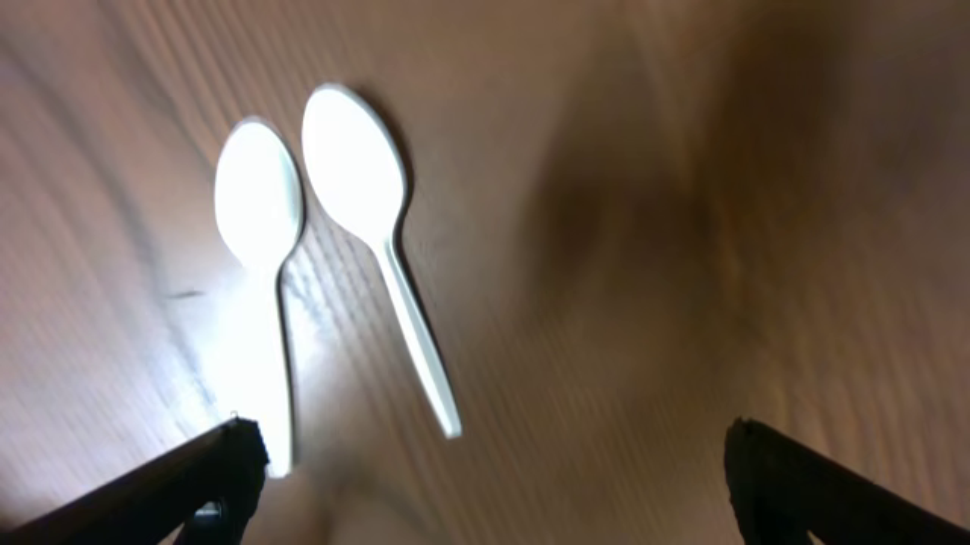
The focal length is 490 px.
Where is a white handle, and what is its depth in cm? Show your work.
Pixel: (426, 358)
Endpoints: (380, 245), (457, 436)
Size in the image = √((457 - 380)² + (436 - 245)²) = 206 px
Real size ≈ 10.2 cm
Distance from the camera = focal length × real size / size in the image = 490 × 10.2 / 206 = 24.3 cm
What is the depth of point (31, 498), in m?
0.246
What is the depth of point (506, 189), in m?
0.224
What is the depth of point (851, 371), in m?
0.246
